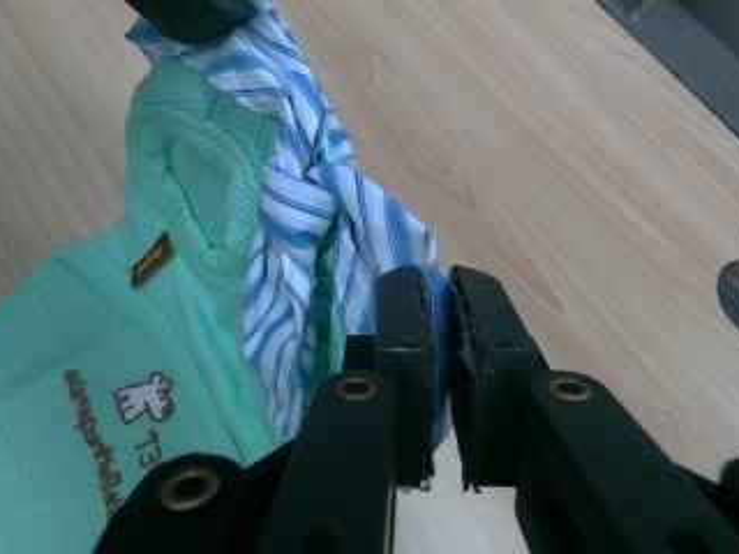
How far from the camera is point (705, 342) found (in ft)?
0.836

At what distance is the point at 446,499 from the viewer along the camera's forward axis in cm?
21.5

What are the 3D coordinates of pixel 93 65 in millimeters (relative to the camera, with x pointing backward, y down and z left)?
(-283, -117, 153)

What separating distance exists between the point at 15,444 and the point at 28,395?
0.019 meters

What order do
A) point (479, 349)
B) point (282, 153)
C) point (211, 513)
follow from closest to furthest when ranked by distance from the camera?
point (211, 513)
point (479, 349)
point (282, 153)

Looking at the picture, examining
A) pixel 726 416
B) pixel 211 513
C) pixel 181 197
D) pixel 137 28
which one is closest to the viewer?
pixel 211 513

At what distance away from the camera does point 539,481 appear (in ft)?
0.225

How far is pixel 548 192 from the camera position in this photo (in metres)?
0.281

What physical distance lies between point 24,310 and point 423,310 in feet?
0.720

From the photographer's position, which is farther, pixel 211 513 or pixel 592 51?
pixel 592 51

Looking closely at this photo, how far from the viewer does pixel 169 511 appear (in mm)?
54

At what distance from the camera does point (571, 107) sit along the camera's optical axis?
307 mm

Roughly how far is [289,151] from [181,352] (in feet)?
0.507

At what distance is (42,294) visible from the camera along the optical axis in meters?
0.233

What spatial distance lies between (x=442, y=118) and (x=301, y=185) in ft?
0.712

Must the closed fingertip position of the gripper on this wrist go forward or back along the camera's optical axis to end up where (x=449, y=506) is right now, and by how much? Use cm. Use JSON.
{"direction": "forward", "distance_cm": 10.3}

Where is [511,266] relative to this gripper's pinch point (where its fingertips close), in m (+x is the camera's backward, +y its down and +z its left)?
(-0.149, -0.012, -0.061)

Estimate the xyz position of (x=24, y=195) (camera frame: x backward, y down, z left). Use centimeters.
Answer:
(-25.0, -4.0, 16.8)

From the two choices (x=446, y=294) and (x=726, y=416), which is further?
(x=726, y=416)

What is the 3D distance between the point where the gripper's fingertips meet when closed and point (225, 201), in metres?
0.066

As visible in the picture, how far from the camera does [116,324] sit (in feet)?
0.754

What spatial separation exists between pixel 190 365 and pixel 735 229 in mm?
307

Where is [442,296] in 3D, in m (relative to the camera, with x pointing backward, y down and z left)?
(-0.094, 0.004, -0.014)

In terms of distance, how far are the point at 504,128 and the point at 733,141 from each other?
15.4 centimetres

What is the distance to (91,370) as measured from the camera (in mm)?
221

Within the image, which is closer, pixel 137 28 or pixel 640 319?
pixel 137 28

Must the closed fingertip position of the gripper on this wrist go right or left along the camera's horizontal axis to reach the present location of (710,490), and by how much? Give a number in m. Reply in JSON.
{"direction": "right", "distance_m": 0.026}
